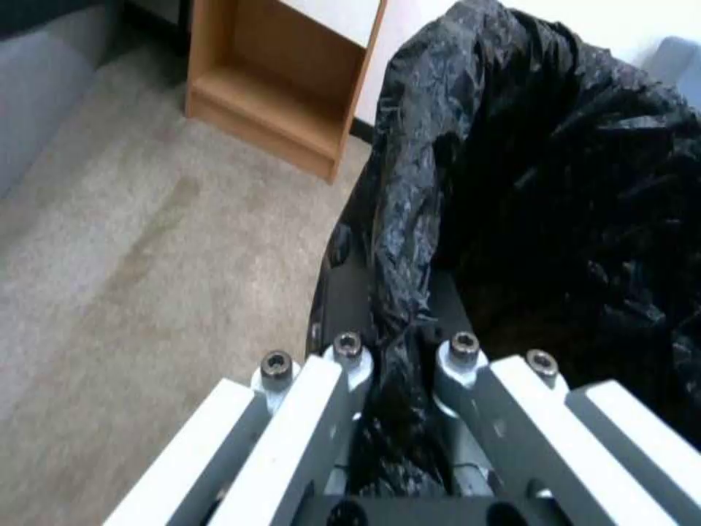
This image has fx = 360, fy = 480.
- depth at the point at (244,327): 22.2 in
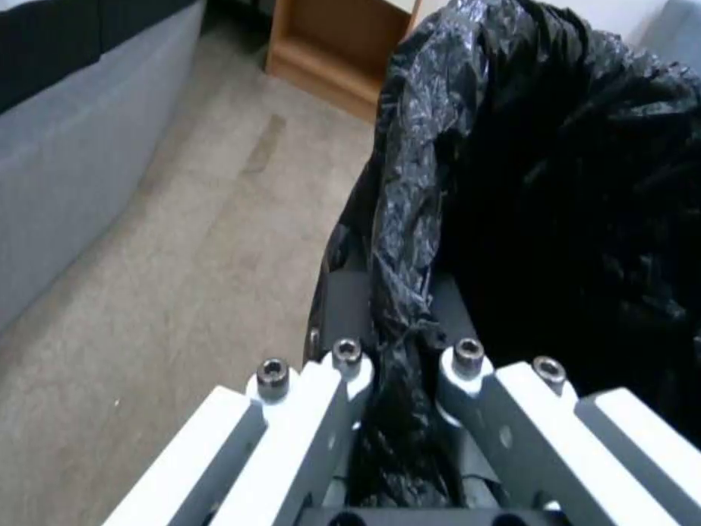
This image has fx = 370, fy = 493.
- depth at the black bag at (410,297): 4.0 in
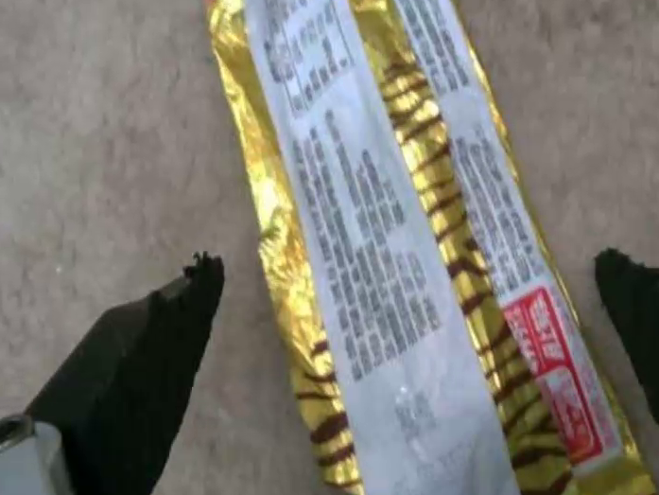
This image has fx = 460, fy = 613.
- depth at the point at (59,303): 6.3 in
